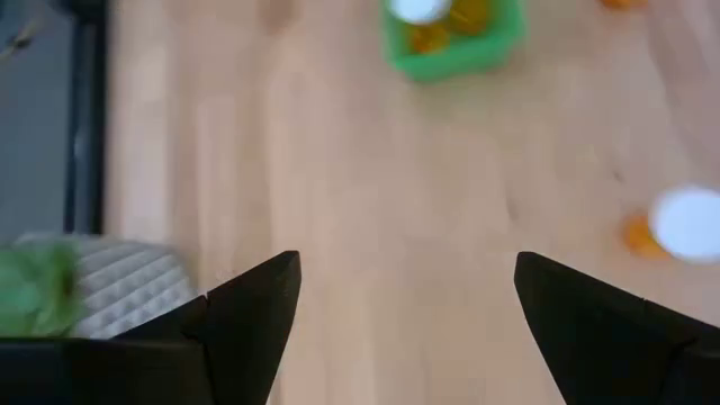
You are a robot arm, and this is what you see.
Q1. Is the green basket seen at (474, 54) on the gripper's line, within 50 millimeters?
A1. no

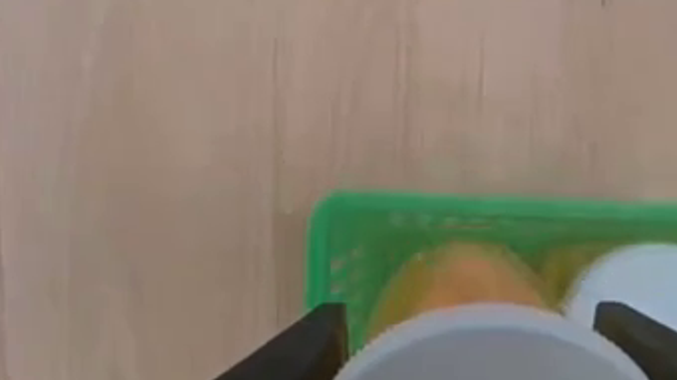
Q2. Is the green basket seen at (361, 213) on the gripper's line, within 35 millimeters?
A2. yes

